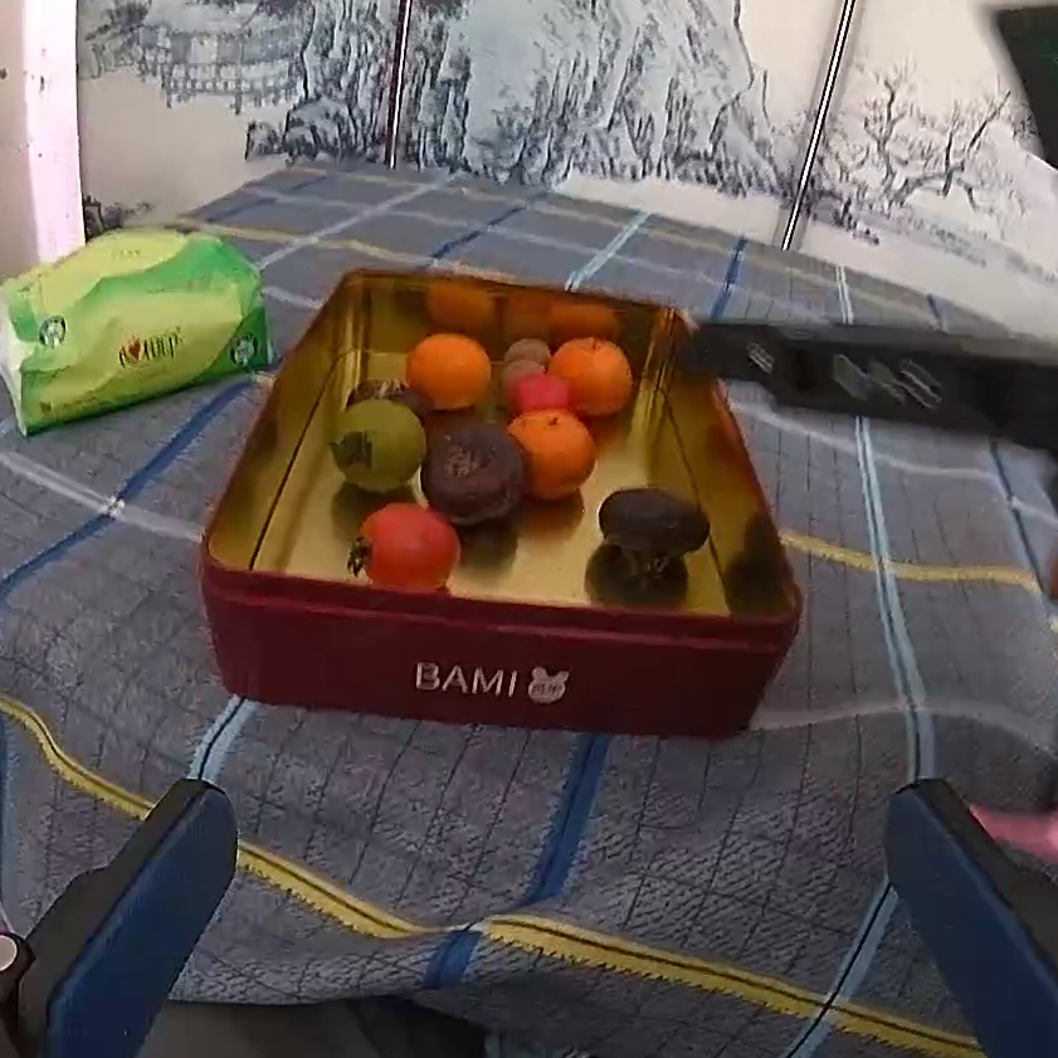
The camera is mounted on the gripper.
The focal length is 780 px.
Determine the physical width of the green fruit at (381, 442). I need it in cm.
around 3.5 cm
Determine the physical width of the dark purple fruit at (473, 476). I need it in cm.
around 3.9 cm
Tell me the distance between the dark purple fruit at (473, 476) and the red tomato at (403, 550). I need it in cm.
around 5.1 cm
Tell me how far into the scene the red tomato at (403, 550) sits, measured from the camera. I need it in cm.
around 24.8 cm
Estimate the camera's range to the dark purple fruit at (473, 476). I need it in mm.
around 286 mm
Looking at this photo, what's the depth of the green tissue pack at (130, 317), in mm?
around 307 mm
